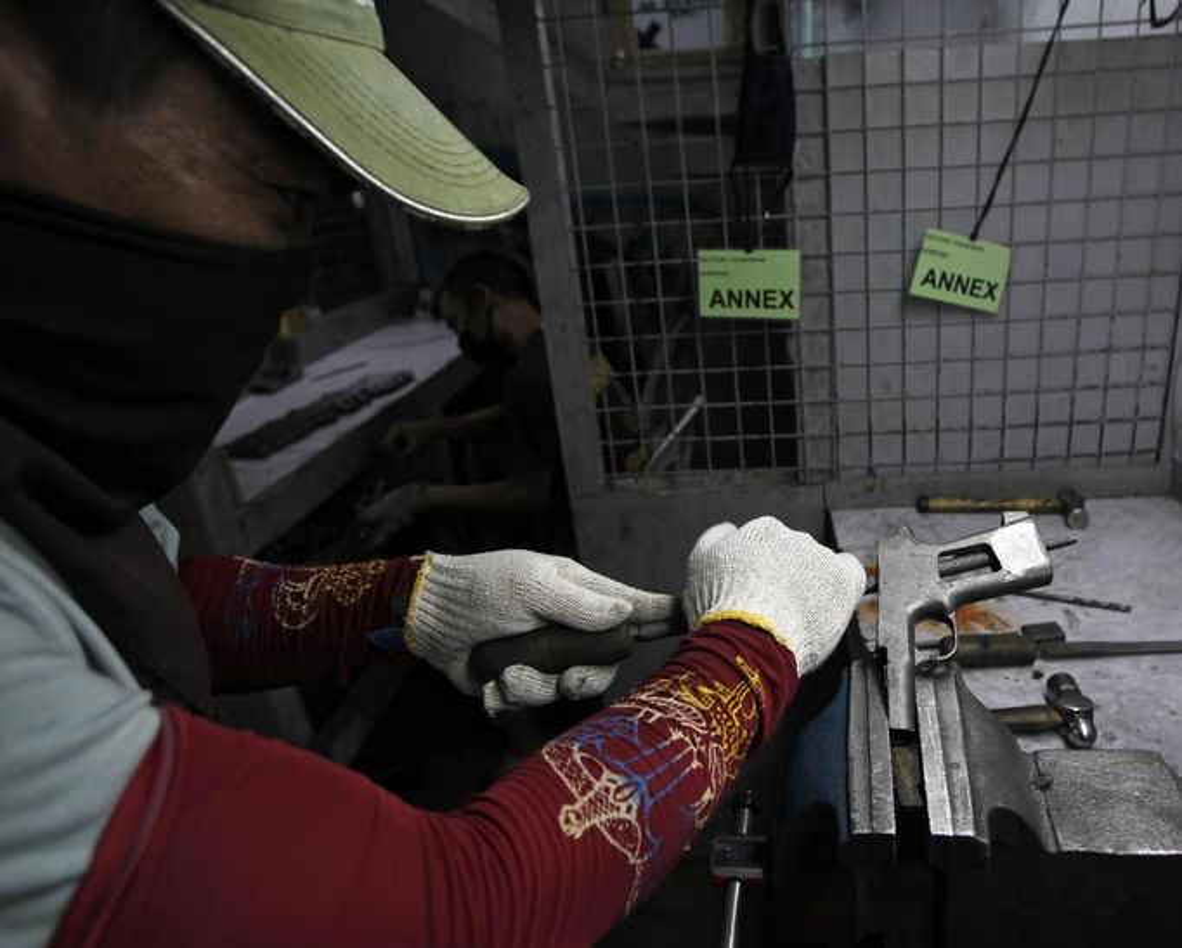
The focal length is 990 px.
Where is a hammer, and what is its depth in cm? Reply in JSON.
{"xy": [1026, 505], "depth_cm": 139.5}
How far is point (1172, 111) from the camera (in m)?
1.218
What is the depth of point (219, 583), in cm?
108.0
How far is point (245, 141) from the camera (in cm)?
70.2
